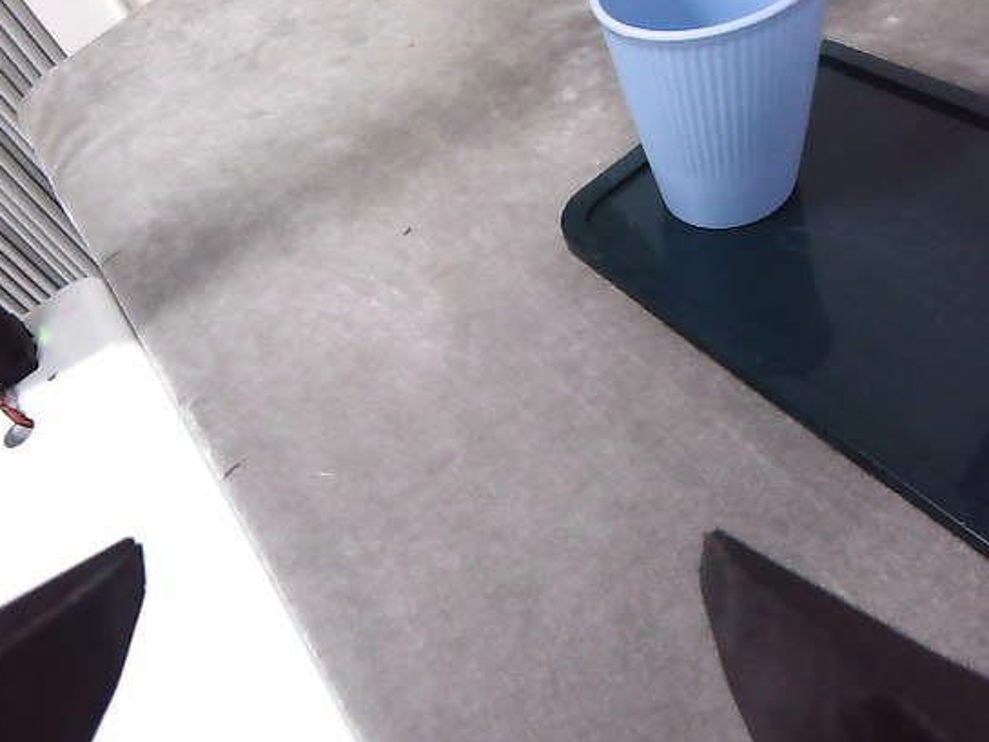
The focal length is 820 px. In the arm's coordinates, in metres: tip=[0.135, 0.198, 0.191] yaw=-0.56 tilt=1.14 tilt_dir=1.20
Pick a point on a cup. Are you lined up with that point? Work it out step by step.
Cup: at (715, 75)
Where the gripper would land if lowered vertically: below the image
Gap right in the image: about 0.081 m
Gap up in the image: about 0.206 m
Image right, in the arm's axes = (cos(yaw), sin(yaw)) = (cos(-0.56), sin(-0.56)) = (0.847, -0.531)
Image up, in the arm's axes = (-sin(yaw), cos(yaw)) = (0.531, 0.847)
Move = gap right * image right + gap up * image up = 0.081 * (0.847, -0.531) + 0.206 * (0.531, 0.847) = (0.178, 0.131) m
Target = tip + move = (0.135, 0.198) + (0.178, 0.131) = (0.313, 0.329) m
Length of the move = sqrt(0.178^2 + 0.131^2) = 0.221 m
Lined up (within 0.02 m)? 0.221 >= 0.02, so no
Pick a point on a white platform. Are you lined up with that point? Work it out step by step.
White platform: at (8, 565)
Where the gripper would land if lowered vertically: below the image
Gap right in the image: about -0.286 m
Gap up in the image: about 0.136 m
Image right, in the arm's axes = (cos(yaw), sin(yaw)) = (cos(-0.56), sin(-0.56)) = (0.847, -0.531)
Image up, in the arm's axes = (-sin(yaw), cos(yaw)) = (0.531, 0.847)
Move = gap right * image right + gap up * image up = -0.286 * (0.847, -0.531) + 0.136 * (0.531, 0.847) = (-0.170, 0.267) m
Target = tip + move = (0.135, 0.198) + (-0.170, 0.267) = (-0.035, 0.465) m
Length of the move = sqrt((-0.170)^2 + 0.267^2) = 0.317 m
Lined up (within 0.02 m)? 0.317 >= 0.02, so no
